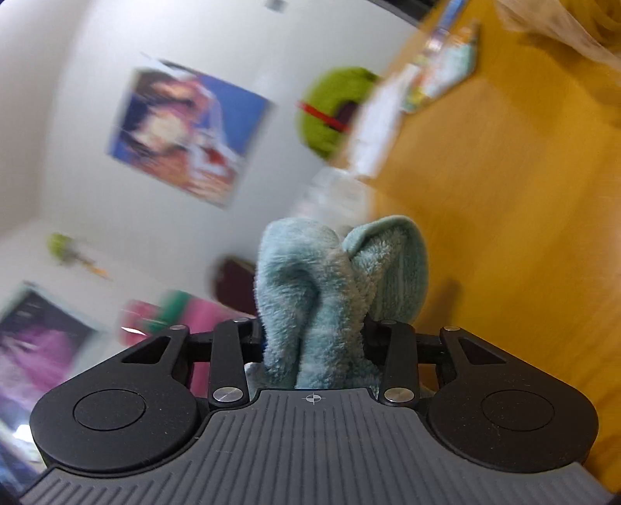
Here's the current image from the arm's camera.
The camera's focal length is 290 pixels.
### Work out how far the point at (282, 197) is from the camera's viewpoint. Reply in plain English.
Roughly 206.2 cm.

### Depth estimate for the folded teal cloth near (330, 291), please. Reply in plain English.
9.1 cm.

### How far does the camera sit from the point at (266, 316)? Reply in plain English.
About 9.3 cm.

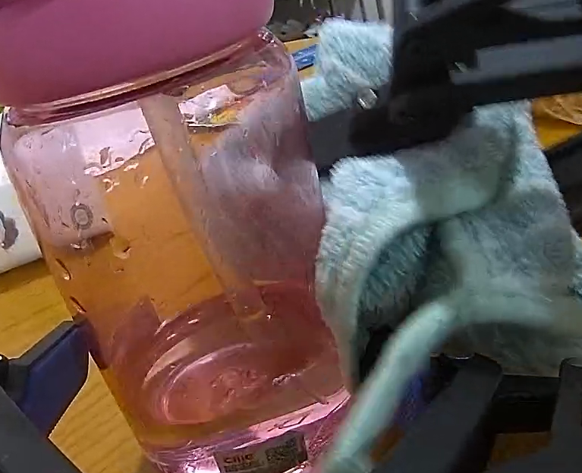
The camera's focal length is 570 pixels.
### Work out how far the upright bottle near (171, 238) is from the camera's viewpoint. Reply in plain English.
Roughly 11.4 cm.

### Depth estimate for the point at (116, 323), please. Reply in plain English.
12.2 cm.

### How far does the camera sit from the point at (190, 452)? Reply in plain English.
About 14.0 cm.

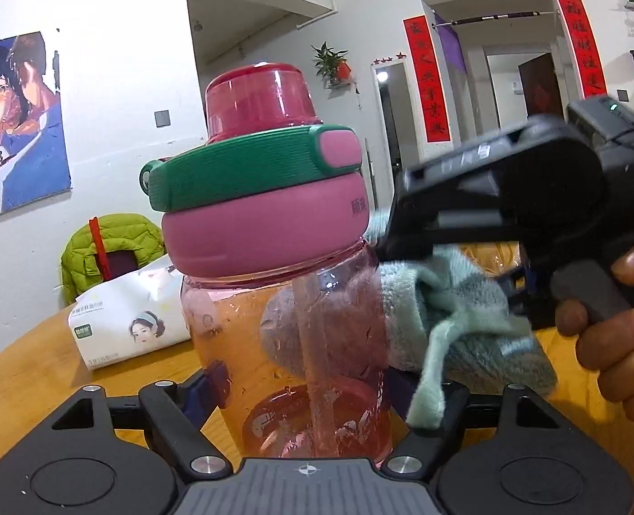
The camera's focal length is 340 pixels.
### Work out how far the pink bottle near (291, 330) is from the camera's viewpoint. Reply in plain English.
Roughly 10.2 cm.

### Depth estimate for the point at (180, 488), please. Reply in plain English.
5.1 cm.

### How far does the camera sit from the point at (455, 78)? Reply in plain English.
About 310.3 cm.

